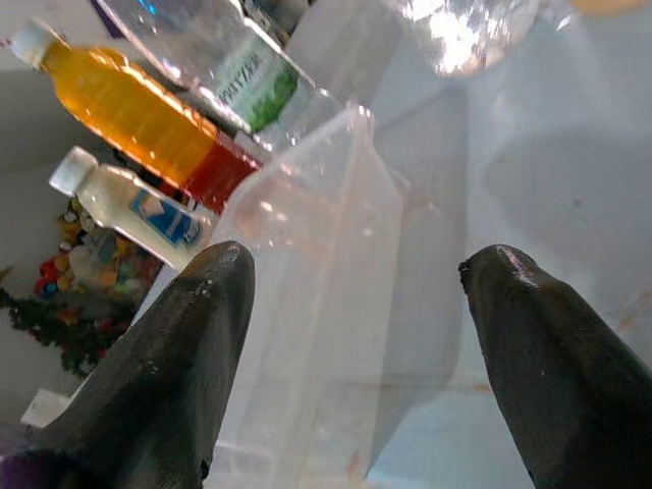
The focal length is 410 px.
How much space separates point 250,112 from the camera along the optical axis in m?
0.27

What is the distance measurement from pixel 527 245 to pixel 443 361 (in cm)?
5.0

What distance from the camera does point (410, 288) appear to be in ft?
0.58

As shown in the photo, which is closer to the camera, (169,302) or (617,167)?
(169,302)

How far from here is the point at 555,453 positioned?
0.220 feet

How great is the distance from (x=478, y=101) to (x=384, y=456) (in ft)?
0.56

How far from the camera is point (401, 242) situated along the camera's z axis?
19.9cm

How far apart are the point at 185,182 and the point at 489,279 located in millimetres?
296

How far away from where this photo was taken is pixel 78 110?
298mm

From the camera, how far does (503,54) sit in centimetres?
20.7

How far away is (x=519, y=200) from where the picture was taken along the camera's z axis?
0.15 m

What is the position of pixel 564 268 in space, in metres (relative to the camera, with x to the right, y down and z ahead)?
(0.074, 0.008, 0.126)

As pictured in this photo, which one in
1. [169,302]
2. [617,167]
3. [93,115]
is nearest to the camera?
[169,302]

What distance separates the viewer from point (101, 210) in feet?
1.17

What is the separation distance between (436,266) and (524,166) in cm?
5.3

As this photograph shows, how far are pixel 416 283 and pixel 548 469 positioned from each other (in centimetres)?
11.0

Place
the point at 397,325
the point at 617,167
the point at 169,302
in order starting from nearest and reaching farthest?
1. the point at 169,302
2. the point at 617,167
3. the point at 397,325

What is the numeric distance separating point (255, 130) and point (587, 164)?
20.5 centimetres

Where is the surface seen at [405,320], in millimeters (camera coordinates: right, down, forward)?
(33, 33, 169)

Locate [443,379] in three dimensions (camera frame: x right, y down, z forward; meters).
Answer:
(0.040, 0.047, 0.138)

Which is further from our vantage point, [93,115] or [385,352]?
[93,115]

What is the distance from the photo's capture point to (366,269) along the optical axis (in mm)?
191
